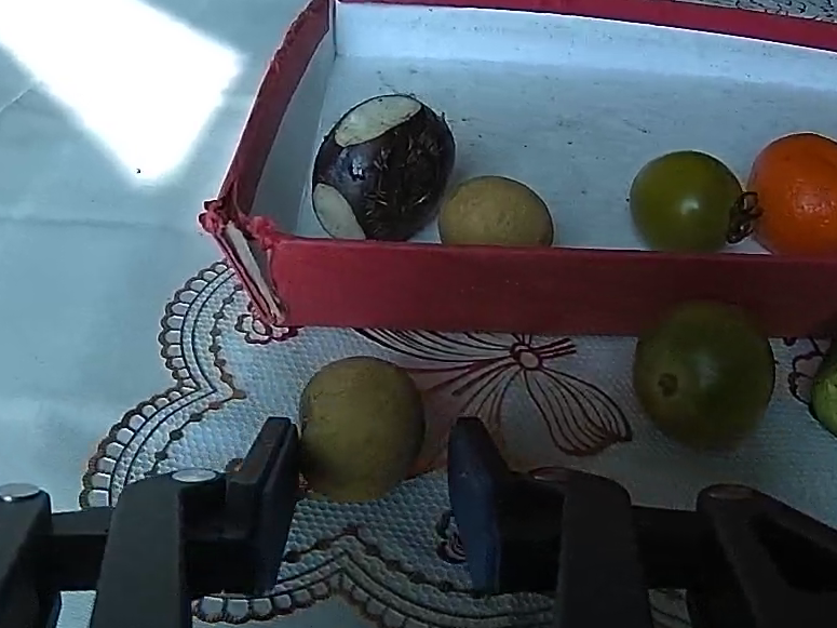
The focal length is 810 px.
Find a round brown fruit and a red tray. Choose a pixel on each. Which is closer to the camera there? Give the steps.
Round brown fruit: pixel (360, 428), depth ~ 14.8 cm
Red tray: pixel (704, 284), depth ~ 18.6 cm
Depths: 14.8 < 18.6
Closer to the camera: round brown fruit
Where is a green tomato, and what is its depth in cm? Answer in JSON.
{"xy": [683, 201], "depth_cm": 21.5}
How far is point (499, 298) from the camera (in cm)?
19.2
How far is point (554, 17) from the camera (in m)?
0.34
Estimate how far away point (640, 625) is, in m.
0.07
